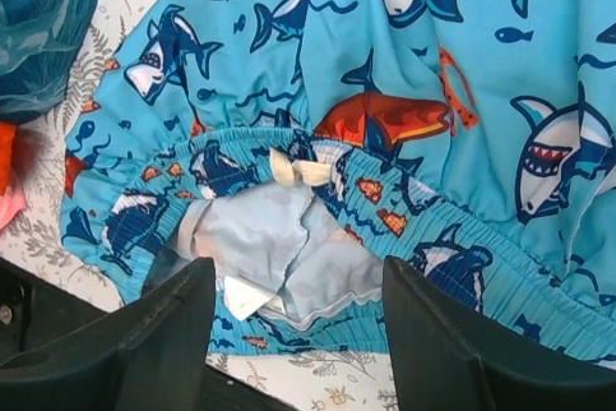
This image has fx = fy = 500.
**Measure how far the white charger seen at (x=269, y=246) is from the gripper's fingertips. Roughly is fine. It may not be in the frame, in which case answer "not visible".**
not visible

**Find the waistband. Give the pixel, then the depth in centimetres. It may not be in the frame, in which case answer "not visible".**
(x=296, y=276), 26 cm

